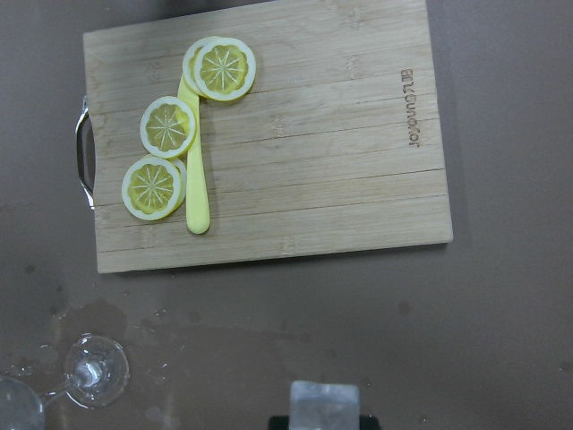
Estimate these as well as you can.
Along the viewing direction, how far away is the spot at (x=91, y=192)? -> approximately 41.5 centimeters
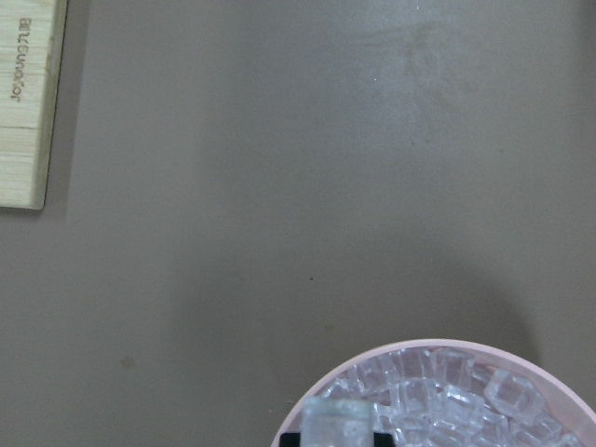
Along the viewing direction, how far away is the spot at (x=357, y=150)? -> approximately 33.9 centimeters
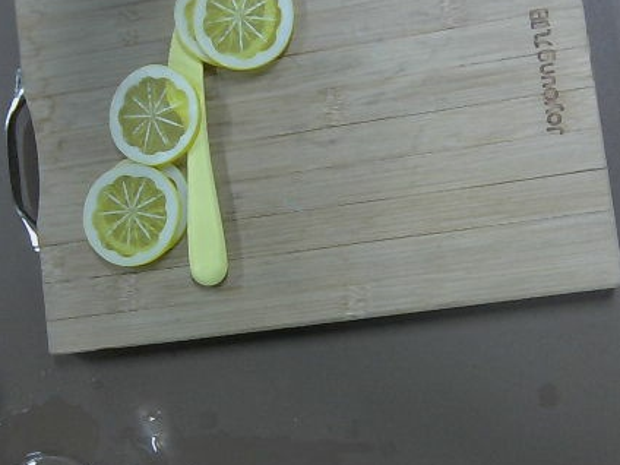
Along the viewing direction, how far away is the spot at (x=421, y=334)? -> approximately 38.2 centimeters
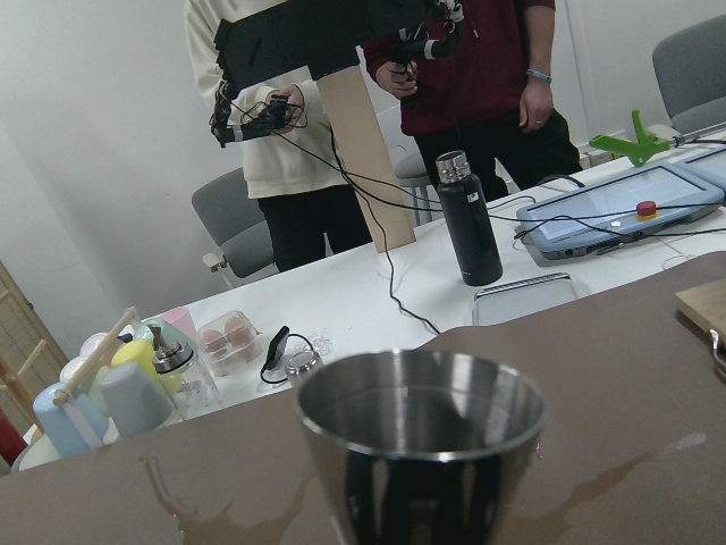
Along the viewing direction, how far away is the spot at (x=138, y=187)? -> approximately 239.3 centimeters
